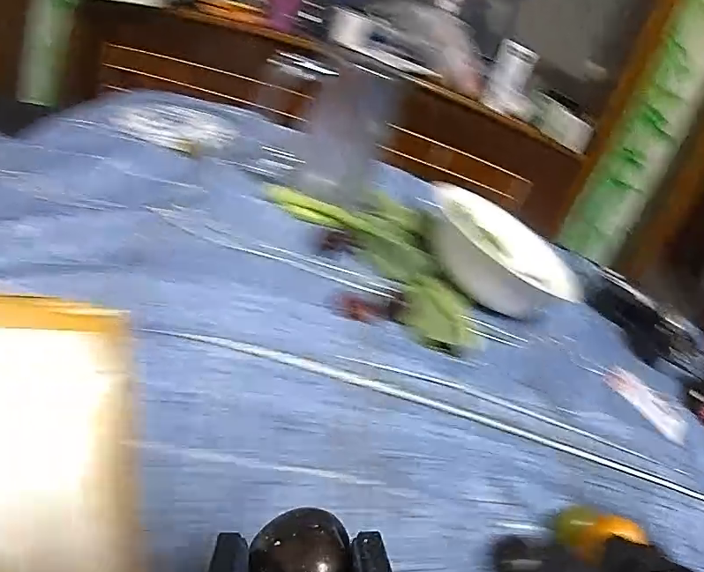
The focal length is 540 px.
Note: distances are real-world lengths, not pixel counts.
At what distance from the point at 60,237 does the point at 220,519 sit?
0.734 ft

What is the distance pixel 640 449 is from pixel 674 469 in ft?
0.13

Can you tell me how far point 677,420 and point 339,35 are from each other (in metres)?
1.03

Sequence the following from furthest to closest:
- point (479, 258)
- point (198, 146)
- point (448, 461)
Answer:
point (198, 146) > point (479, 258) > point (448, 461)

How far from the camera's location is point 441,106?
1.09 metres

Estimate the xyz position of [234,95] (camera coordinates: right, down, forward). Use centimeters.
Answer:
(-24.3, -42.6, 112.1)

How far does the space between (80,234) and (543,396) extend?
34.9cm

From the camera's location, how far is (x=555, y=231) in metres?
1.23

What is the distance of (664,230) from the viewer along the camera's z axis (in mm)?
1190

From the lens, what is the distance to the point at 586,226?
1358 millimetres

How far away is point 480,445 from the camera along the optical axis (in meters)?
0.31

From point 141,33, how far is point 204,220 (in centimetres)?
90.8

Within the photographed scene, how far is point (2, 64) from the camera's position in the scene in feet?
3.91

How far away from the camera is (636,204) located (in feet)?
4.28

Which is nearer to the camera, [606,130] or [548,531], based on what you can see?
[548,531]

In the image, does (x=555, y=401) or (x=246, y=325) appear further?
(x=555, y=401)

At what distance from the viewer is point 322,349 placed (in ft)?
1.06

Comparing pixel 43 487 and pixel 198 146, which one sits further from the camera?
pixel 198 146

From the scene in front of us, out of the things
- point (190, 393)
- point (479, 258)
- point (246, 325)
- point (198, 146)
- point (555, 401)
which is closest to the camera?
point (190, 393)

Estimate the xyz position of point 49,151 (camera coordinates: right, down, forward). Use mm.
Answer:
(-267, -137, 431)

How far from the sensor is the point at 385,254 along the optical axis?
0.46 meters

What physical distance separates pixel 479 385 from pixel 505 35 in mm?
1070

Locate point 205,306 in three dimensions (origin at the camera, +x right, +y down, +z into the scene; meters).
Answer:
(-0.086, 0.011, 0.316)
